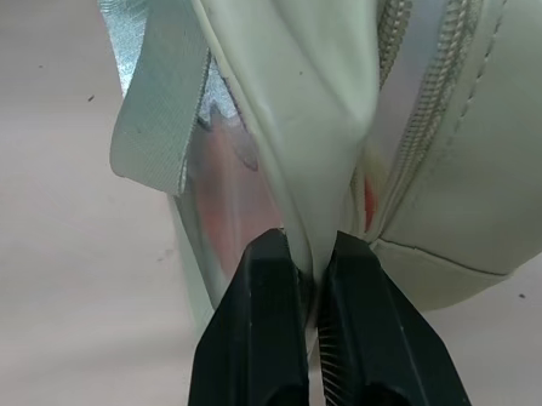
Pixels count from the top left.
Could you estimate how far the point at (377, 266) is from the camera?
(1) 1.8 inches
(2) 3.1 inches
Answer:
2
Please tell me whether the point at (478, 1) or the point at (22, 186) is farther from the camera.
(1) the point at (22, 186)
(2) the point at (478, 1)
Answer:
1
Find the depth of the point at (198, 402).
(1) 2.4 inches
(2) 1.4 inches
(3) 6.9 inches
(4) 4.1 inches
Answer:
1
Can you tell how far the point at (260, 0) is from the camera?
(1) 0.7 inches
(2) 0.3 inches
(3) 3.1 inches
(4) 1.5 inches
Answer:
3
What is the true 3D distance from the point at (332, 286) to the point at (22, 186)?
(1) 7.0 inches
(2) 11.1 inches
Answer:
1
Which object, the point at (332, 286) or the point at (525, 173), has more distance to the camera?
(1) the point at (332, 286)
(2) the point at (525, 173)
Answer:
2
